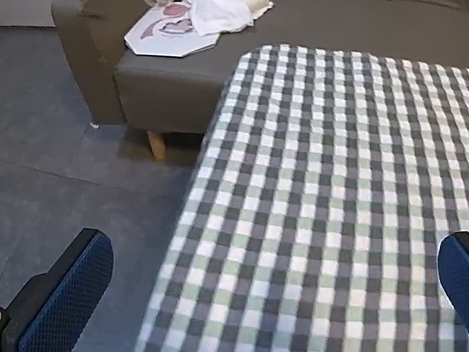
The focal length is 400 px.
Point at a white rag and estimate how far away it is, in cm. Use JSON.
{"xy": [216, 11], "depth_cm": 85.1}
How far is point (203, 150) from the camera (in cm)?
29.9
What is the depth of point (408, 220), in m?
0.254
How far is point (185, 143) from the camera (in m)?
0.994
